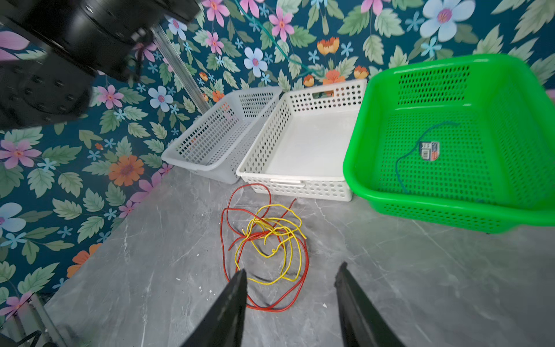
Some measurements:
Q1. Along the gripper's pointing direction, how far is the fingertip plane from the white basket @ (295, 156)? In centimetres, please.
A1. 42.1

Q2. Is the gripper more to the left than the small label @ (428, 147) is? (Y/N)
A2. Y

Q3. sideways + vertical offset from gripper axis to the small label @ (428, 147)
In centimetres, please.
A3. right 28.5 and down 5.2

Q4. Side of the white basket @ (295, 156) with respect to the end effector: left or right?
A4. right

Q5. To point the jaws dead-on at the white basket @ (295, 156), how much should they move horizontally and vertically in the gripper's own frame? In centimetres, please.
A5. right 2.2 and down 11.6

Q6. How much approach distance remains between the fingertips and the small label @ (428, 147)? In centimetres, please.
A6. 31.1

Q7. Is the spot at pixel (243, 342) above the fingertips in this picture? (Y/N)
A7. N

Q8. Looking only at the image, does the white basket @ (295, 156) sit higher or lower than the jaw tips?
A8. higher

